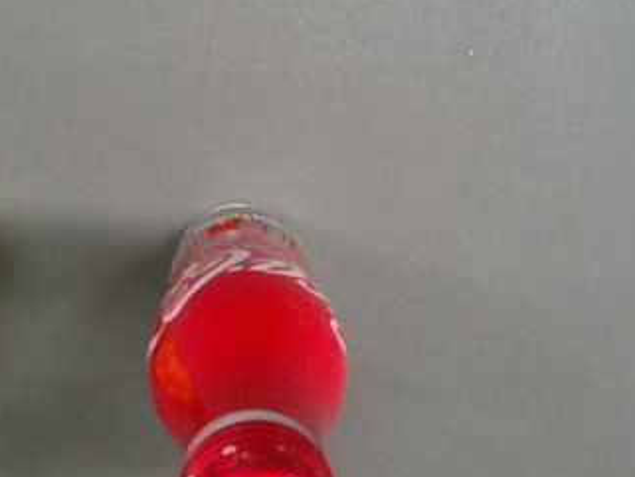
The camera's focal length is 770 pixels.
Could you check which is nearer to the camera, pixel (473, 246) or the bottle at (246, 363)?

The bottle at (246, 363)

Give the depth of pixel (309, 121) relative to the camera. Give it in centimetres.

28.6cm

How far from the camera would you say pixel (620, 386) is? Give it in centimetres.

32.6cm

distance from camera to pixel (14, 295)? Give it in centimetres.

28.4cm

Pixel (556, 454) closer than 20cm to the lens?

No

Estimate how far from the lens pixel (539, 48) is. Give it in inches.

11.5in

